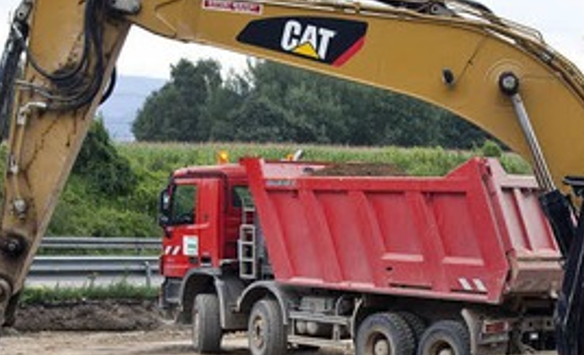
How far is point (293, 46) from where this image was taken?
37.6 feet

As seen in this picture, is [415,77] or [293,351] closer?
[415,77]

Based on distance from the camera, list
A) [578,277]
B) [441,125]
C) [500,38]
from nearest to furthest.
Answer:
[578,277] → [500,38] → [441,125]

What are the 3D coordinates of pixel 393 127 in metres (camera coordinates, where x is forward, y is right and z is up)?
(53.81, 3.70, 1.83)

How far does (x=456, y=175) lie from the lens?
1459 centimetres

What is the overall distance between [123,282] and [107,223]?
7046 mm

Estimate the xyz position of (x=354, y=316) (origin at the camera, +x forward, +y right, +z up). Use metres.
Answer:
(16.29, 0.69, -1.54)

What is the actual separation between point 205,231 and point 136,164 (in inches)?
612

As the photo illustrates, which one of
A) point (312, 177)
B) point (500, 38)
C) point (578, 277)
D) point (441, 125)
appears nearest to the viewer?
point (578, 277)

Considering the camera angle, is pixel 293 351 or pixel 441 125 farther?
pixel 441 125

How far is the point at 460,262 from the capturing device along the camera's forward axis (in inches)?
581

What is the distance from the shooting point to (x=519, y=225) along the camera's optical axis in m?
14.6

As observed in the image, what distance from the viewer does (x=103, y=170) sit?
32098mm

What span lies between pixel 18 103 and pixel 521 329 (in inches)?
240

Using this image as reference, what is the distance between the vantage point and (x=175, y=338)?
70.2ft

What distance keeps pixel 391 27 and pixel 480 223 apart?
12.2ft

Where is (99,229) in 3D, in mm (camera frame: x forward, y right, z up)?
(30619, -3938, -1076)

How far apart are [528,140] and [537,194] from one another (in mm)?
3750

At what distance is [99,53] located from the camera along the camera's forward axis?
37.1 feet

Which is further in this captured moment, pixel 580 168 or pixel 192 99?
pixel 192 99

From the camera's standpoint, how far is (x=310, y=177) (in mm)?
16445

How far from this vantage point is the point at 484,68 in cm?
1126

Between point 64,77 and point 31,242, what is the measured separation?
1.27 meters
